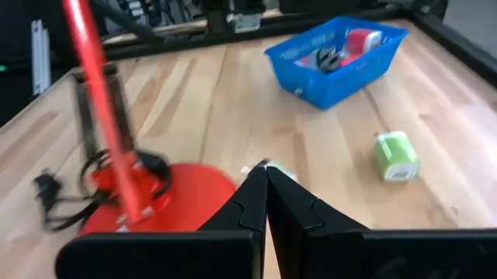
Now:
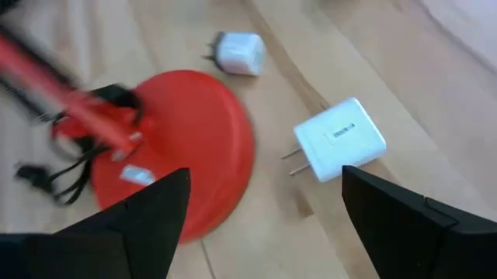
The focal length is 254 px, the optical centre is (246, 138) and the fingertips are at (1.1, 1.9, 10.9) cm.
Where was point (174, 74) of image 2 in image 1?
[211, 170]
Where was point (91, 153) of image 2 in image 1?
[103, 198]
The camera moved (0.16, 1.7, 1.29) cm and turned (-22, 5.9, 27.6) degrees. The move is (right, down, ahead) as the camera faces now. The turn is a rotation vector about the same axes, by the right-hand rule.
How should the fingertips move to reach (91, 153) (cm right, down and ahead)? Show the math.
Same point in image 1: (103, 198)
Lens distortion: small, but there's too little parallax to triangulate reliably
Depth ≈ 22.0 cm
Right of the camera ≈ -13.6 cm
Down from the camera ≈ 1.3 cm
Offset = (right, down, depth) − fingertips = (-13.6, 1.3, 22.0) − (1.1, 1.9, 10.9) = (-14.7, -0.6, 11.1) cm
Between the fingers? no
